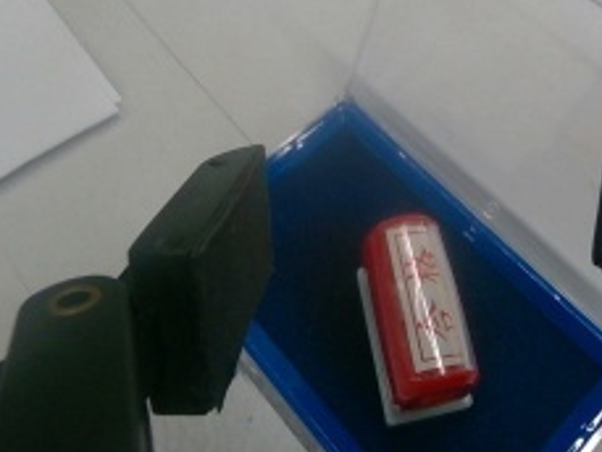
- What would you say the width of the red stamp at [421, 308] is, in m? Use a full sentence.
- The true width of the red stamp at [421, 308] is 0.025 m.
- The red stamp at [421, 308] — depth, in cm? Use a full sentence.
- The red stamp at [421, 308] is at a depth of 15.3 cm.
